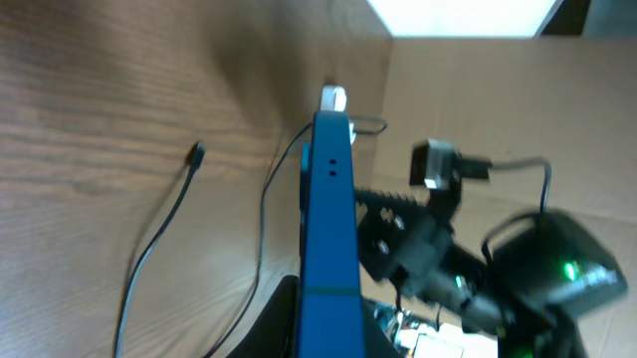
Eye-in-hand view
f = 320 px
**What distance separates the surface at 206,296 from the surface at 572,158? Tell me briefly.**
85.4 centimeters or so.

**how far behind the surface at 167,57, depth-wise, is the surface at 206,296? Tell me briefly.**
The surface at 206,296 is 11.4 centimeters farther back.

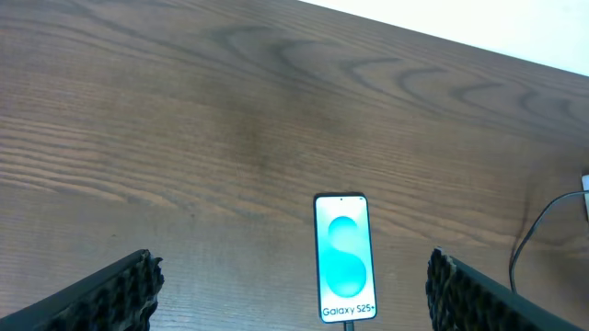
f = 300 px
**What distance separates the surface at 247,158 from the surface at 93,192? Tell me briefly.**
18.6 centimeters or so.

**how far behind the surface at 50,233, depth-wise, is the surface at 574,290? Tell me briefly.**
The surface at 574,290 is 12.5 centimeters farther back.

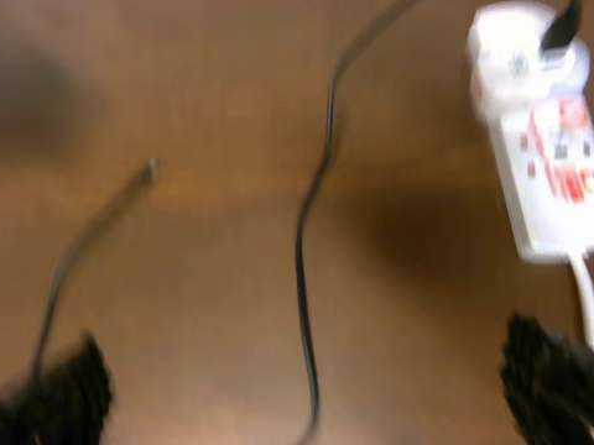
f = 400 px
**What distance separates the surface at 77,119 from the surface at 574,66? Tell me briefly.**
41.6 centimeters or so.

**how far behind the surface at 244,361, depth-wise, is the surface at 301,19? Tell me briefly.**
The surface at 301,19 is 9.2 centimeters farther back.

